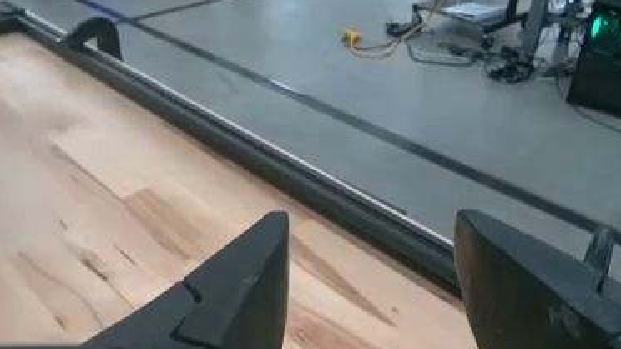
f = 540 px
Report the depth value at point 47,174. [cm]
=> 44.9 cm.
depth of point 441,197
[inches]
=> 74.9 in.
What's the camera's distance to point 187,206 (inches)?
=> 16.6 in.
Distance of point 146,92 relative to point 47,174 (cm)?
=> 14.4 cm.
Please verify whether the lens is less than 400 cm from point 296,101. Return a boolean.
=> True
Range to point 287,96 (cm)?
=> 255.7 cm.
